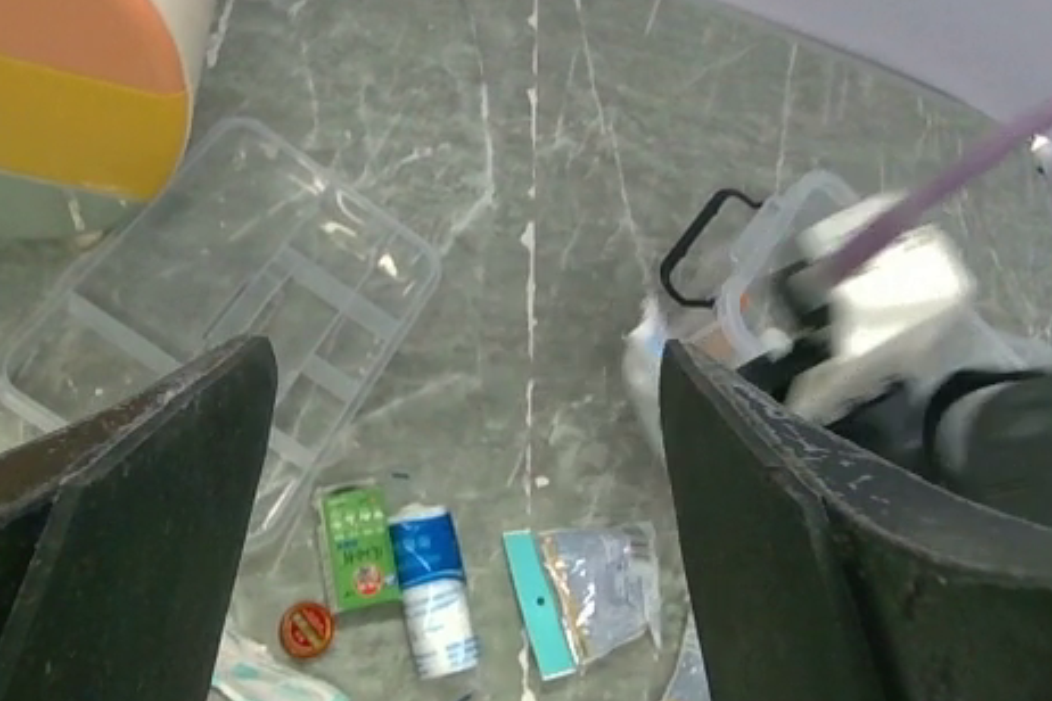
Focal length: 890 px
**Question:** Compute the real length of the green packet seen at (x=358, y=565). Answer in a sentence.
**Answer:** Measured end to end, the green packet seen at (x=358, y=565) is approximately 6.0 cm.

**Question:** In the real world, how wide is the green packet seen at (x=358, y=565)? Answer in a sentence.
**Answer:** A gripper closing on the green packet seen at (x=358, y=565) needs an opening of about 3.8 cm.

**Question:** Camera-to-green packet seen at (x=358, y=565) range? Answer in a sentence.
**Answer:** The range from the camera to the green packet seen at (x=358, y=565) is 44.2 cm.

